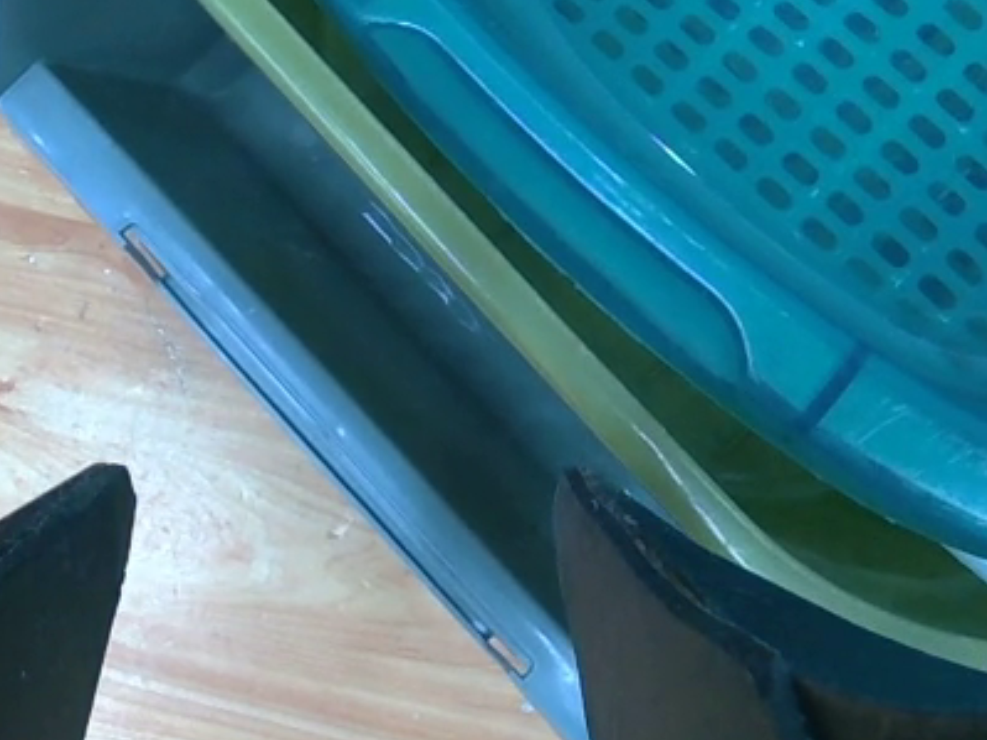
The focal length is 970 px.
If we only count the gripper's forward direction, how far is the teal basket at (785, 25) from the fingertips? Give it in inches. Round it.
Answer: 6in or so.
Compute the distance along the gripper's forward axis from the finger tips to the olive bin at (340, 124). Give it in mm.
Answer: About 58mm.
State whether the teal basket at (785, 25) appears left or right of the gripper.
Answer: Going by the photo, right.
